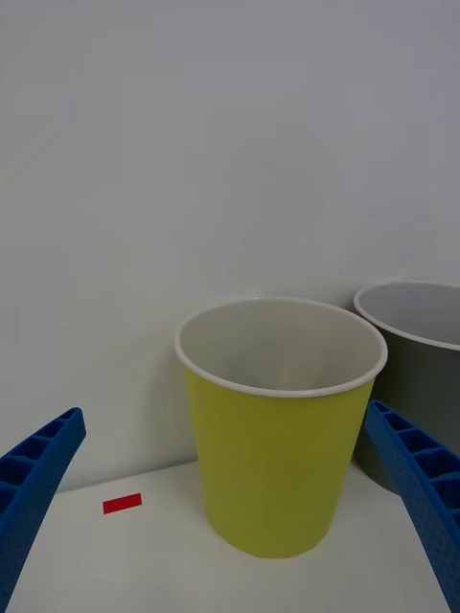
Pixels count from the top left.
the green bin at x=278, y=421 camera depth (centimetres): 30.2
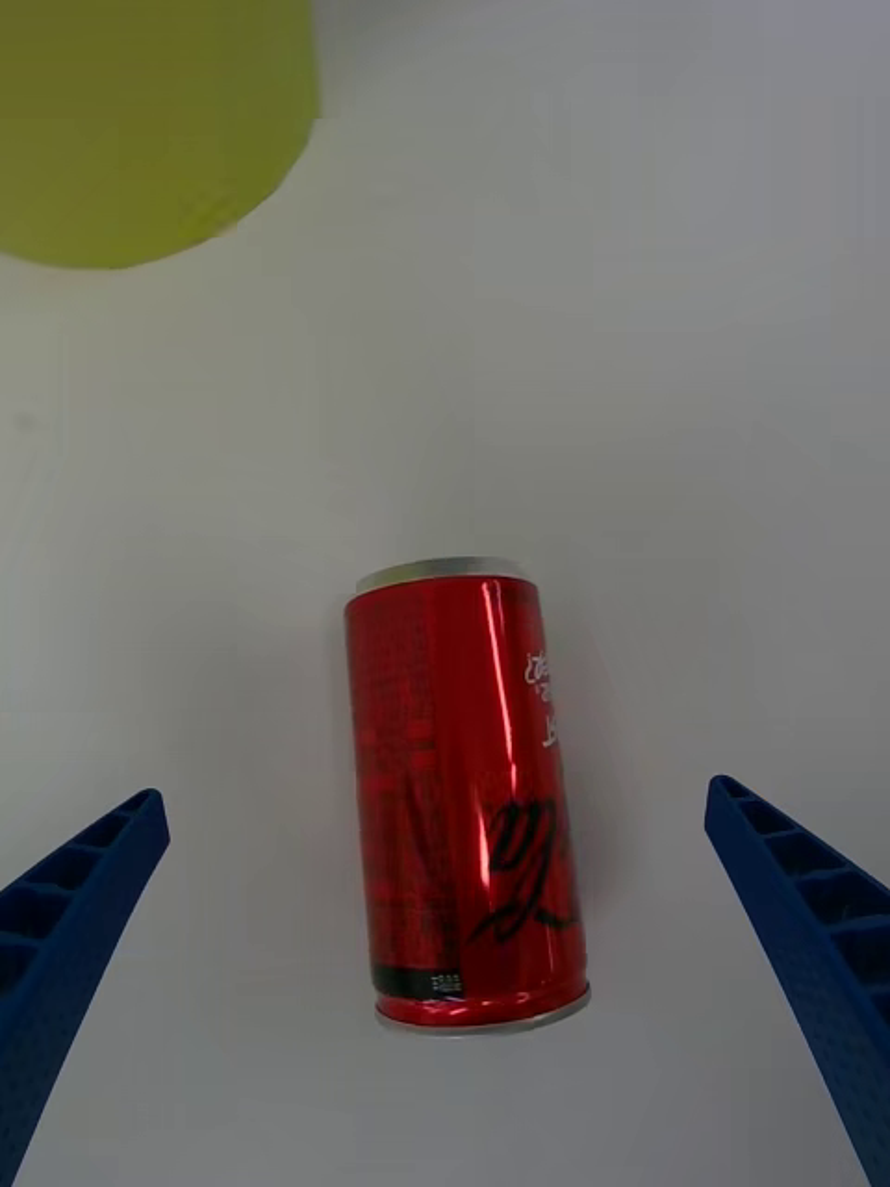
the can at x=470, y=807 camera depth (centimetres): 16.4
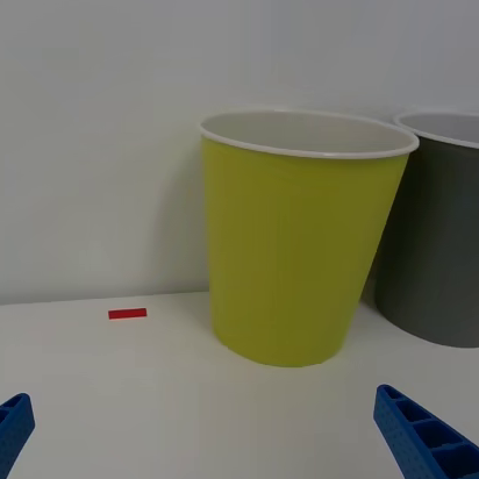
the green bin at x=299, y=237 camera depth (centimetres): 39.1
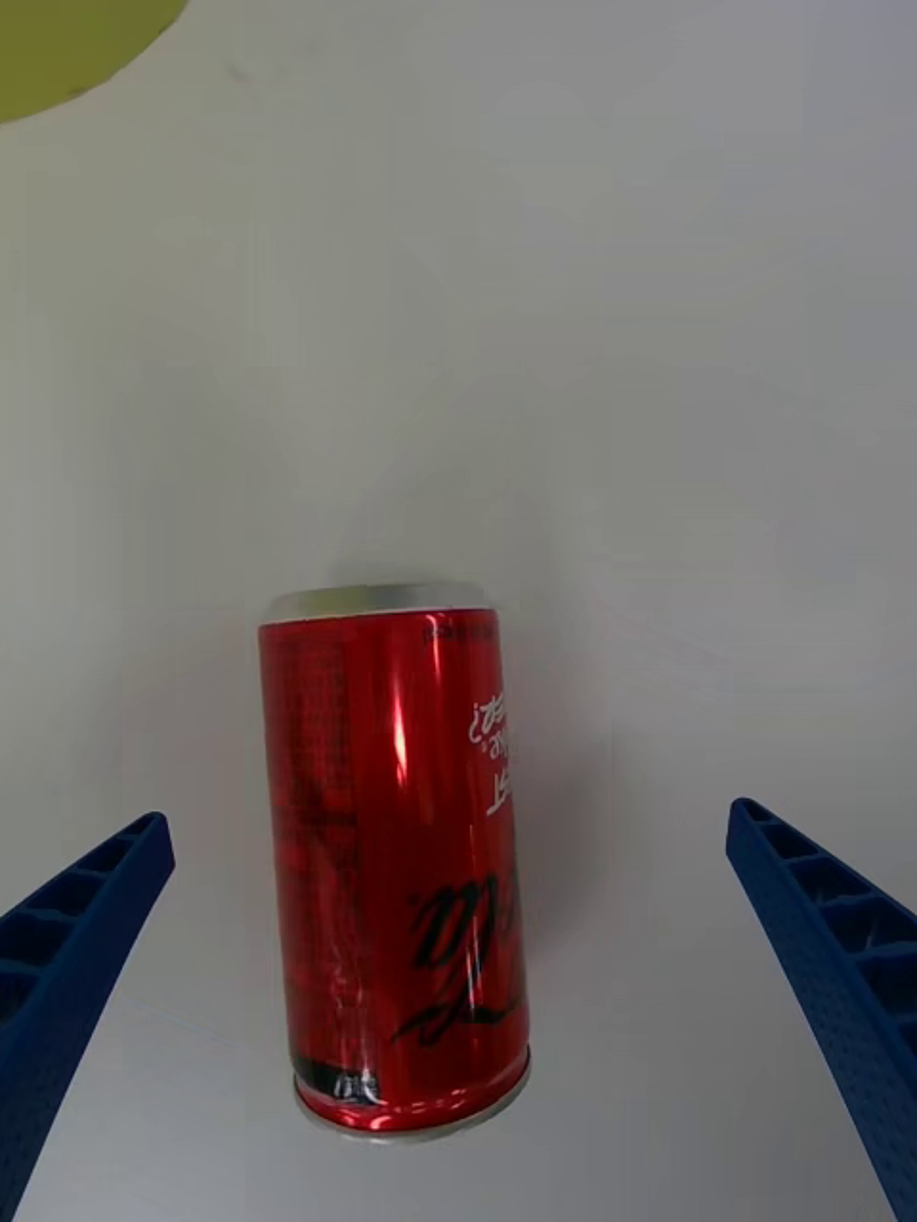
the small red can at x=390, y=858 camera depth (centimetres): 14.2
